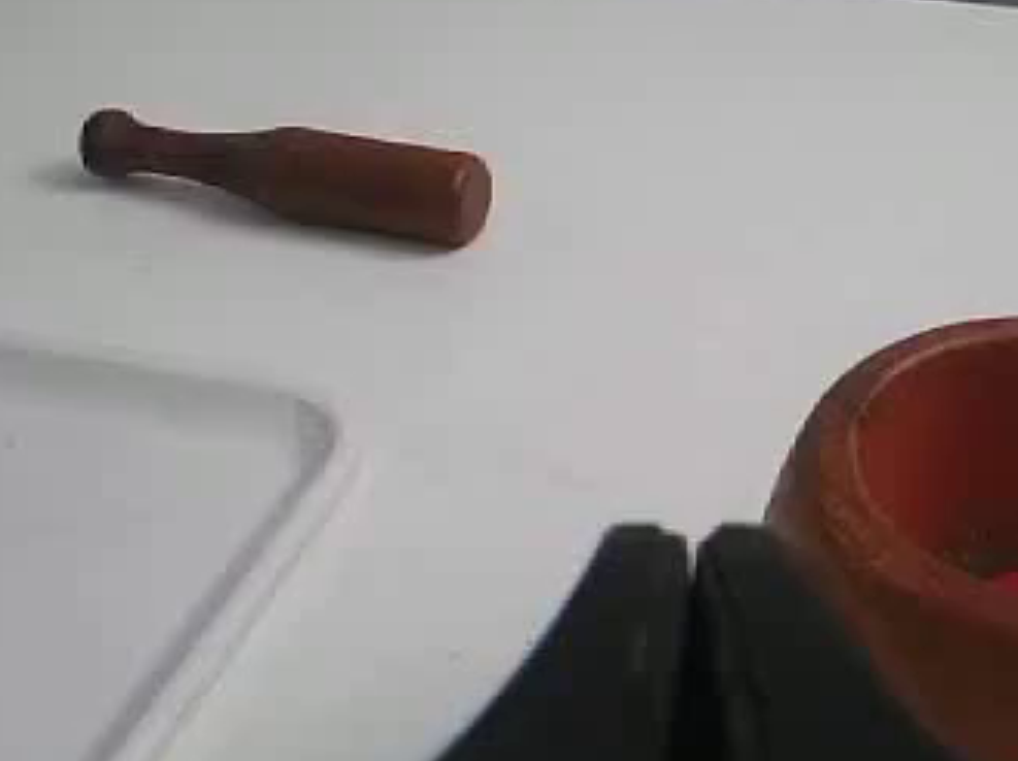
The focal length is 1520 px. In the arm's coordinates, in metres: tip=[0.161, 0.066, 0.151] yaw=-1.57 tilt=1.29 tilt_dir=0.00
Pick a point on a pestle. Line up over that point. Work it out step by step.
Pestle: at (289, 174)
Going straight down, the gripper lands: below the picture
Gap right in the picture ≈ -0.126 m
Gap up in the picture ≈ 0.360 m
Picture right, in the arm's axes = (cos(yaw), sin(yaw)) = (cos(-1.57), sin(-1.57)) = (0.001, -1.000)
Picture up, in the arm's axes = (-sin(yaw), cos(yaw)) = (1.000, 0.001)
Move = gap right × picture right + gap up × picture up = -0.126 × (0.001, -1.000) + 0.360 × (1.000, 0.001) = (0.360, 0.126) m
New position = tip + move = (0.161, 0.066) + (0.360, 0.126) = (0.521, 0.192) m
Length of the move = √(0.360² + 0.126²) = 0.381 m
Already lined up (within 0.02 m)? 0.381 ≥ 0.02, so no
